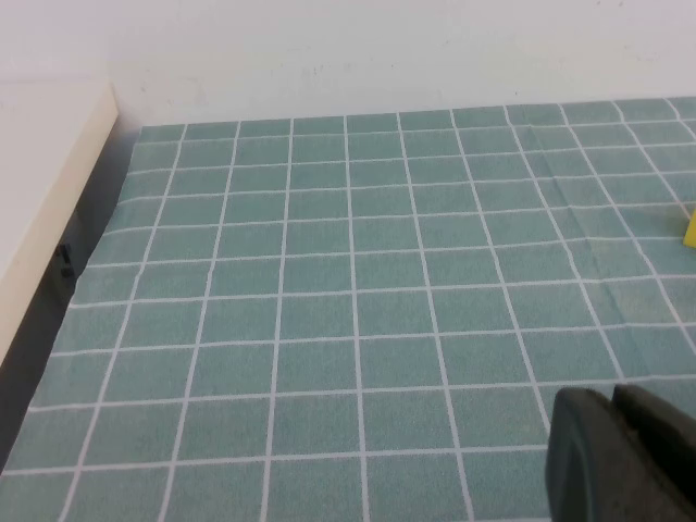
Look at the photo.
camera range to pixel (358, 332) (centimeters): 41
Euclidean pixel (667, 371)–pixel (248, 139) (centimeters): 39
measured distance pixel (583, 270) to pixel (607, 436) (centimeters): 37
